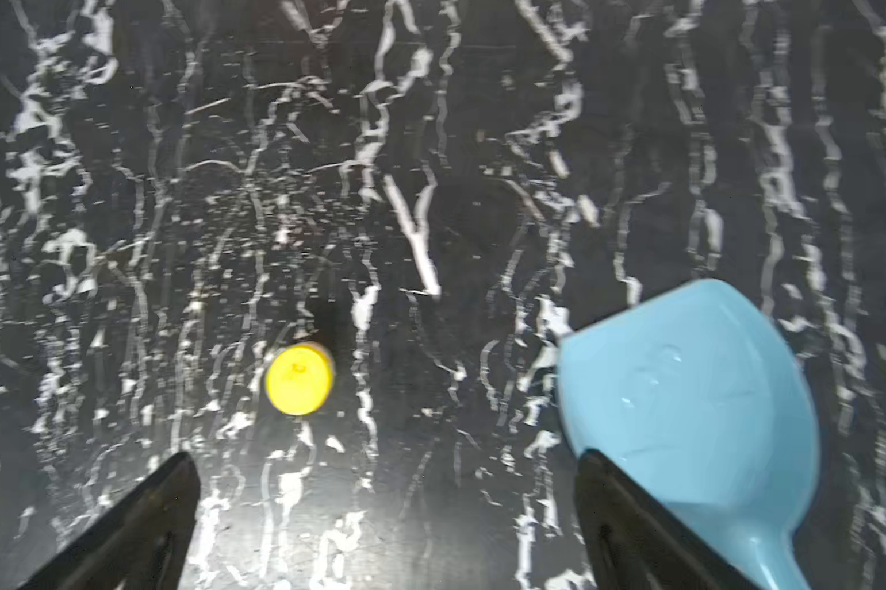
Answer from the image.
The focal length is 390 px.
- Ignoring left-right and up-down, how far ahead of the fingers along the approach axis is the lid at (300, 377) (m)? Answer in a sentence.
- Along the gripper's pointing direction, the lid at (300, 377) lies ahead of the fingertips by 0.089 metres.
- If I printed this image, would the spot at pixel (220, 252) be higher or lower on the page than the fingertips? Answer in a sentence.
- The spot at pixel (220, 252) is higher in the image.
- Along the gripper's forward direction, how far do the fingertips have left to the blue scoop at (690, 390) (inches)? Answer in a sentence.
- The forward offset of the blue scoop at (690, 390) from the gripper's fingertips along the gripper's axis is 4.6 inches.
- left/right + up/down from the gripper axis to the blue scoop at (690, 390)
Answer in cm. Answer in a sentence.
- The alignment correction needed for the blue scoop at (690, 390) in the gripper's own frame is 18.5 centimetres to the right and 9.1 centimetres down.
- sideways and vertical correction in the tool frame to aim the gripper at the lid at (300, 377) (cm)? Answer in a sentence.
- To line the gripper up with the lid at (300, 377) in its own frame, it should move 4.7 centimetres to the left and 5.6 centimetres down.
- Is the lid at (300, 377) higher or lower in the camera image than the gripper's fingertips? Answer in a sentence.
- In the camera image, the lid at (300, 377) appears higher than the gripper's fingertips.
